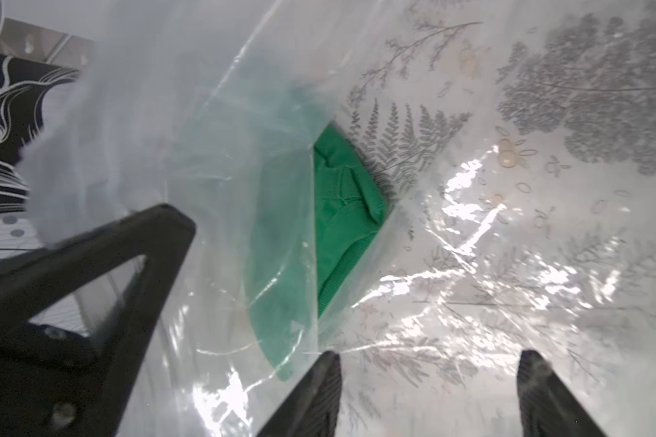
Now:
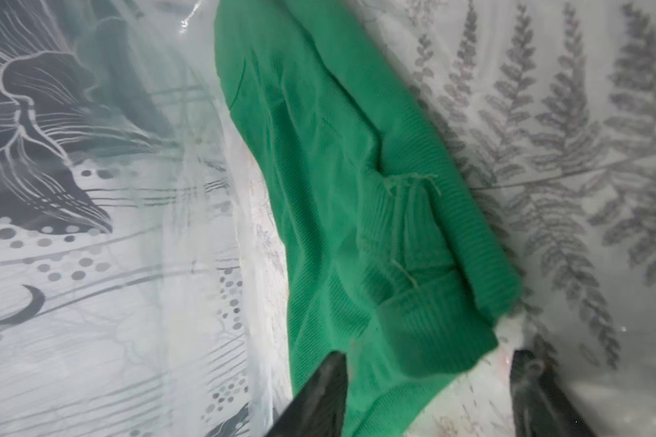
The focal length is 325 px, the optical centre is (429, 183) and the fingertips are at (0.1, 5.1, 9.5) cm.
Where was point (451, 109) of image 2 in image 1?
[366, 147]
